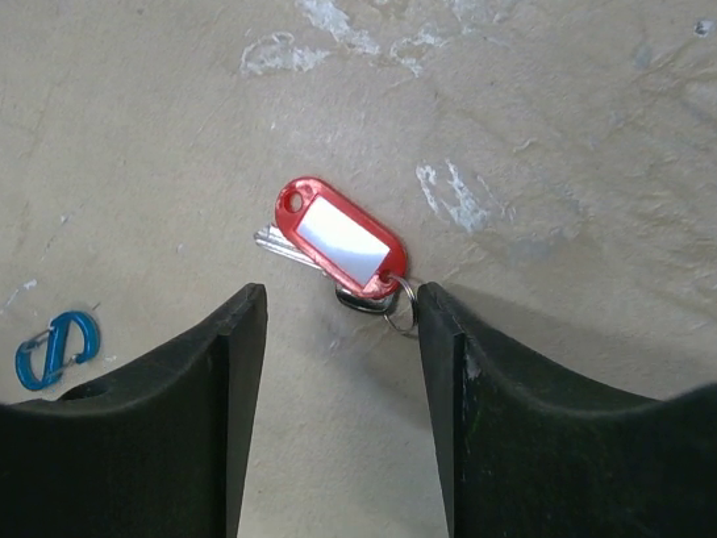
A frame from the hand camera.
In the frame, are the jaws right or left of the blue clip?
right
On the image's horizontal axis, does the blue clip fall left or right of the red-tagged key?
left
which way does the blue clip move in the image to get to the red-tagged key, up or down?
up
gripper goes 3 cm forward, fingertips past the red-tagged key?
yep
